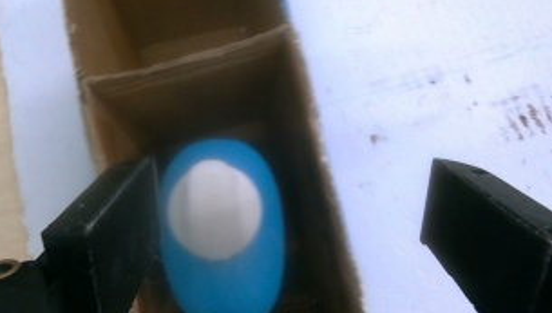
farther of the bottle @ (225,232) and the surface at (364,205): the surface at (364,205)
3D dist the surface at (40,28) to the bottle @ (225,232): 0.32 meters
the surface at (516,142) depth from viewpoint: 0.35 meters
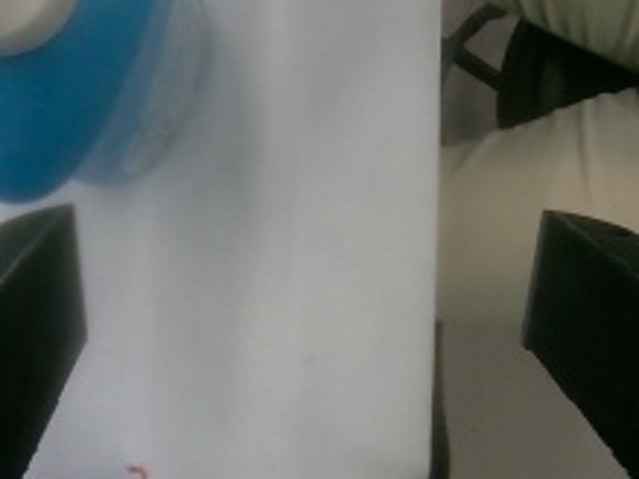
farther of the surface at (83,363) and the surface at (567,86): the surface at (567,86)
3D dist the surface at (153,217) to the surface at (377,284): 0.11 meters
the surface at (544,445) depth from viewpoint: 1.07 meters
